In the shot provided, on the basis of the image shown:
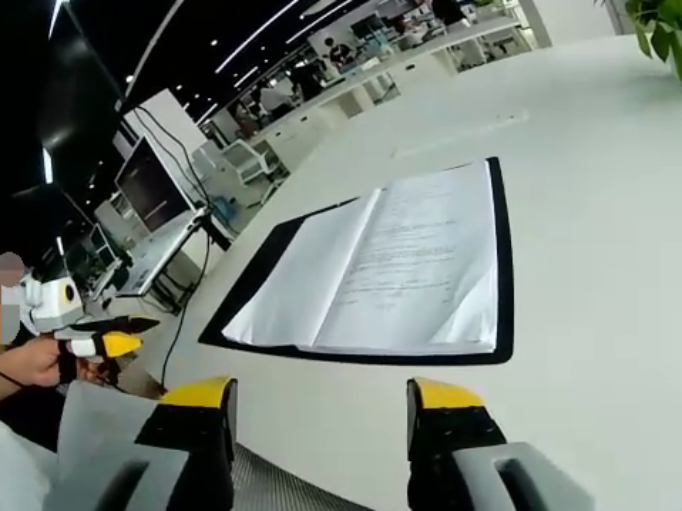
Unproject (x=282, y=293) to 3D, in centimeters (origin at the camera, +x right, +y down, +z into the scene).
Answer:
(-8.5, 5.7, 43.3)

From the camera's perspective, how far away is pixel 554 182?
286mm

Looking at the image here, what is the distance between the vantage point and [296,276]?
1.458 feet

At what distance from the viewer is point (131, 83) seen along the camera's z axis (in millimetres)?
2864

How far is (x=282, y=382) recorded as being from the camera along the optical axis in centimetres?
30.5

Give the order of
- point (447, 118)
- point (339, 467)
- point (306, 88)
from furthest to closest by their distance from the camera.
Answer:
point (306, 88) > point (447, 118) > point (339, 467)

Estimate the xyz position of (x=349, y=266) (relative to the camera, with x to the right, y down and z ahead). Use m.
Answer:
(0.011, 0.014, 0.378)

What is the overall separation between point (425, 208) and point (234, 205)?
3.798m

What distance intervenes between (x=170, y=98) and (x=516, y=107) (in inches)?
203.84

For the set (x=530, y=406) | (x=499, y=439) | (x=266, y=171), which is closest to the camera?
(x=499, y=439)

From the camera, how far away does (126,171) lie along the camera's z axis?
0.675 m

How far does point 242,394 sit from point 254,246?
1.317 ft

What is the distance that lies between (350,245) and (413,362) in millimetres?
209

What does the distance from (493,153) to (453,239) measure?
207 millimetres

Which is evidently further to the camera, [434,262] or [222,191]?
[222,191]

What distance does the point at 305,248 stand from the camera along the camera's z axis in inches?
19.84

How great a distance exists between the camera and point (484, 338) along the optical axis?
20.8cm

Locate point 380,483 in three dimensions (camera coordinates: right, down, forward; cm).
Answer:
(3.3, 16.5, 17.1)

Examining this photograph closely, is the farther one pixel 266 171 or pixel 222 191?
pixel 222 191

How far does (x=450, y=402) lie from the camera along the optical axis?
0.274 ft

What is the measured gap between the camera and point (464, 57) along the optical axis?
10.975ft

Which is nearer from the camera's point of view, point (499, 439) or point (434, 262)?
point (499, 439)

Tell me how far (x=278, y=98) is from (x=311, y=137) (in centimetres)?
229.5
